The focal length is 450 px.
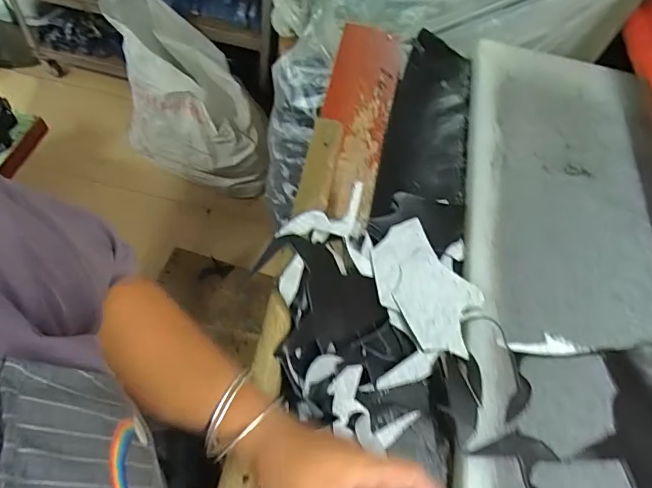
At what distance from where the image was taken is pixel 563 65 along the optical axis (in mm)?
823

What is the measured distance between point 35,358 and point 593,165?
0.758m

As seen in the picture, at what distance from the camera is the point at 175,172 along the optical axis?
171.9cm

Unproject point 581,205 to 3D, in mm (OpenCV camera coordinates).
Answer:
(359, -54, 657)

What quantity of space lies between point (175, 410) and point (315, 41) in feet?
2.675

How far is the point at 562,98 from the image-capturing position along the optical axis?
774mm

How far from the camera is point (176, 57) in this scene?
62.31 inches

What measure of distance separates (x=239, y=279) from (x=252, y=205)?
0.419 meters

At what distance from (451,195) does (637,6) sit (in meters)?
0.487

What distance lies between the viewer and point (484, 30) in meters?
0.851

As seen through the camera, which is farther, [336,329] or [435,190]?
[435,190]

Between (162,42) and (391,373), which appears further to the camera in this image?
(162,42)

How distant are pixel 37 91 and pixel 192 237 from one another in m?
0.874

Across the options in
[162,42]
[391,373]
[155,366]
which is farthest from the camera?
[162,42]

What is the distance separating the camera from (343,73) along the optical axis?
899mm

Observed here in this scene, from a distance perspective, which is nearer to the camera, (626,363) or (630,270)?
(626,363)

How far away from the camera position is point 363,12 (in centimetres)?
99.1

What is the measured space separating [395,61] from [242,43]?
1022 mm

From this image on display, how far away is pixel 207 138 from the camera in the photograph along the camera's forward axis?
1.521m

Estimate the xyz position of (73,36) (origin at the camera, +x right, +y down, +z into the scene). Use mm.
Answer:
(-983, -805, 1707)

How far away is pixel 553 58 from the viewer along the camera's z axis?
828mm

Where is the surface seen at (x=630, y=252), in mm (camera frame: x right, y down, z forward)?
(399, 13, 616)

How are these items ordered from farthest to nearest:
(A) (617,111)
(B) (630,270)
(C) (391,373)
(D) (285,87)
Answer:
(D) (285,87), (A) (617,111), (B) (630,270), (C) (391,373)
